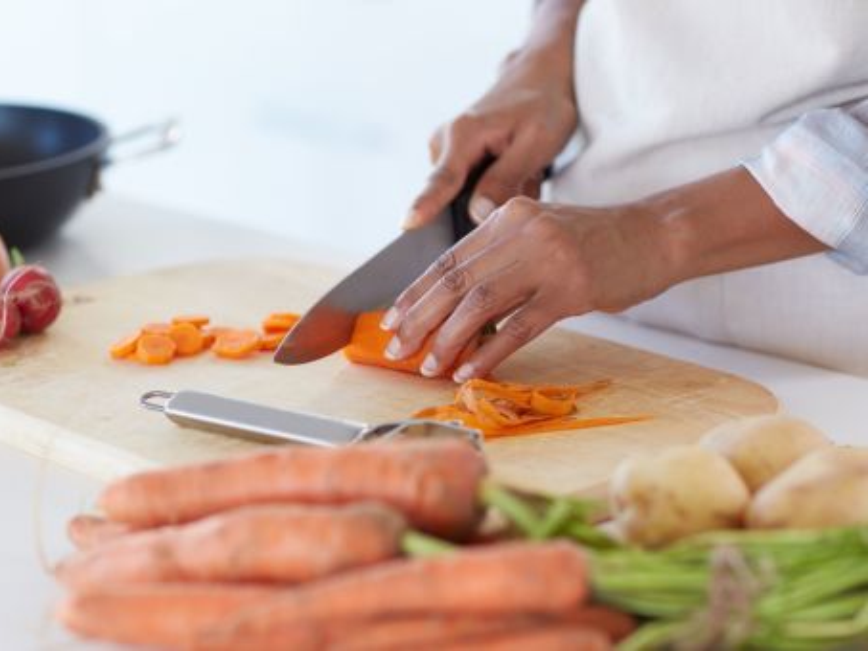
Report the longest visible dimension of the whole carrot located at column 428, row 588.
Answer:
approx. 0.17m
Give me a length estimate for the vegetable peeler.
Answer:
approx. 0.18m
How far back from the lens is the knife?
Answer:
approx. 1.53m
